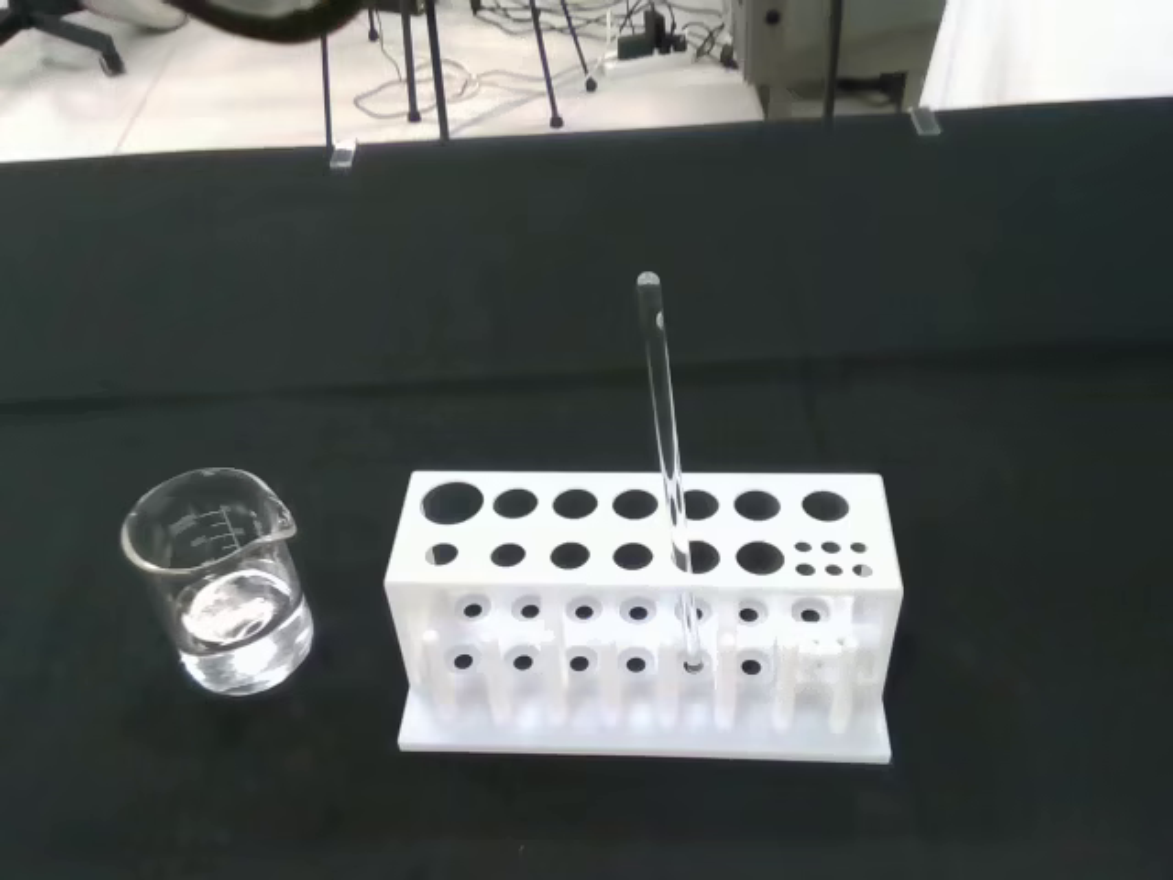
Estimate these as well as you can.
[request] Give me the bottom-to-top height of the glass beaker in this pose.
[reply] 3.9 in
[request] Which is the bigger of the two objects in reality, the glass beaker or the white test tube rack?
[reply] the white test tube rack
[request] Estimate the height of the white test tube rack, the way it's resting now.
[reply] 3.5 in
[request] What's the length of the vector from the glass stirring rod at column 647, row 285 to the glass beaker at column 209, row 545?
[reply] 11.9 in
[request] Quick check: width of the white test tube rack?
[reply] 5.2 in
